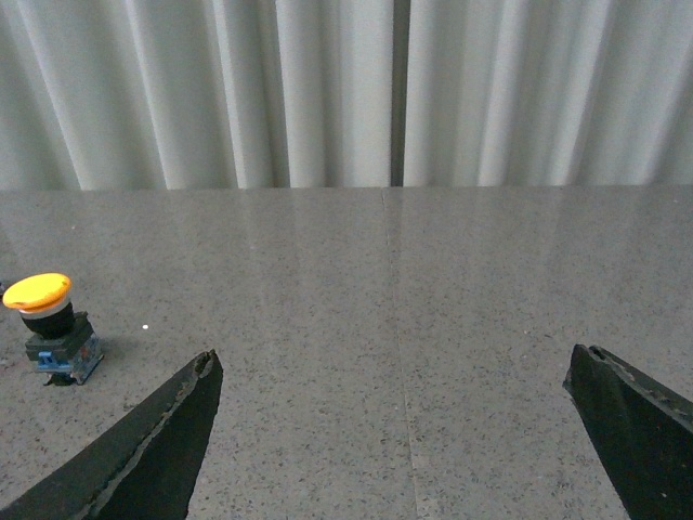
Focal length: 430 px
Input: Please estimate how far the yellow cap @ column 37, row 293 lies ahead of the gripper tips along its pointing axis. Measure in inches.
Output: 6.3 in
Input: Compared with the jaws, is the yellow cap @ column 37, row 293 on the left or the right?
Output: left
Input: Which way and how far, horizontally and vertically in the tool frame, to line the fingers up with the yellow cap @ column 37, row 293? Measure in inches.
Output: 8.5 in to the left and 3.5 in down
